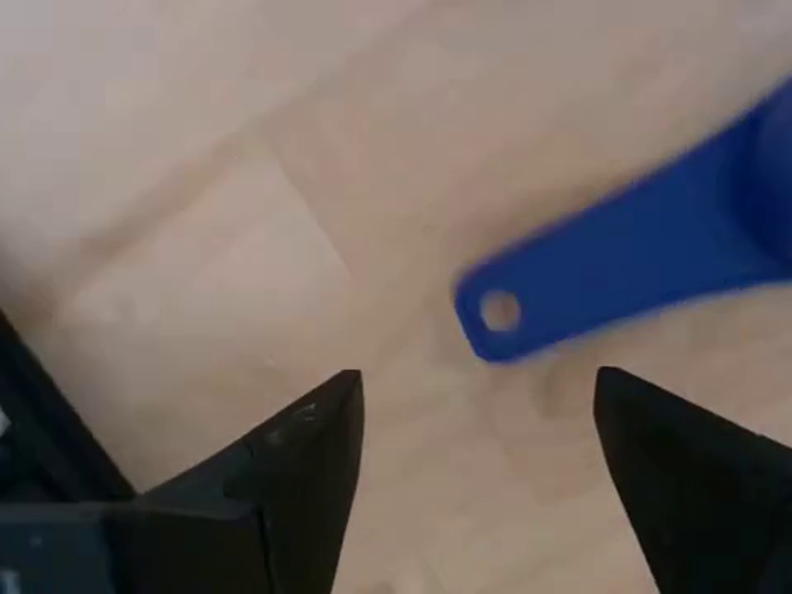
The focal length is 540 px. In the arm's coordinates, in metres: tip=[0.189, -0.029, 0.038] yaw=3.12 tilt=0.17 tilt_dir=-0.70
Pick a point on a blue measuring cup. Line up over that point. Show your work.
Blue measuring cup: pixel (753, 208)
Spot straight below the gripper: (483, 338)
Gap right in the picture ≈ 0.064 m
Gap up in the picture ≈ 0.035 m
Picture right, in the arm's axes = (cos(yaw), sin(yaw)) = (cos(3.12), sin(3.12)) = (-1.000, 0.022)
Picture up, in the arm's axes = (-sin(yaw), cos(yaw)) = (-0.022, -1.000)
Move = gap right × picture right + gap up × picture up = 0.064 × (-1.000, 0.022) + 0.035 × (-0.022, -1.000) = (-0.065, -0.034) m
New position = tip + move = (0.189, -0.029) + (-0.065, -0.034) = (0.124, -0.063) m
Distance to move = √((-0.065)² + (-0.034)²) = 0.073 m
Already lined up (within 0.02 m)? 0.073 ≥ 0.02, so no
